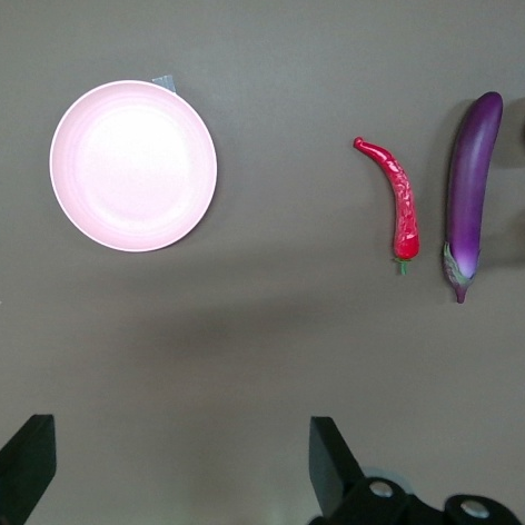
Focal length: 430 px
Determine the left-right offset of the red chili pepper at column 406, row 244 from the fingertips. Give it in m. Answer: The left/right displacement of the red chili pepper at column 406, row 244 relative to the tool tip is 0.248 meters to the right.
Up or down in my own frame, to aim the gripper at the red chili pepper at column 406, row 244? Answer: In the gripper frame, the vertical direction toward the red chili pepper at column 406, row 244 is up.
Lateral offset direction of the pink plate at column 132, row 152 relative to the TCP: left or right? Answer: In the photo, the pink plate at column 132, row 152 is found to the left of the gripper.
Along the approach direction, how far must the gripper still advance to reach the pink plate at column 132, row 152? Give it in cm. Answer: Along where the gripper points, the separation between its tips and the pink plate at column 132, row 152 is 36.8 centimeters.
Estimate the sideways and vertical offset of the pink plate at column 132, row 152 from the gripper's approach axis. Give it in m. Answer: In the gripper's frame, pointing the fingers straight at the pink plate at column 132, row 152 calls for a shift of 0.085 meters to the left and 0.162 meters up.
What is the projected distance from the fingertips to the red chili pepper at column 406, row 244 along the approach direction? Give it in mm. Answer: The approach-axis offset between the TCP and the red chili pepper at column 406, row 244 is 368 millimeters.
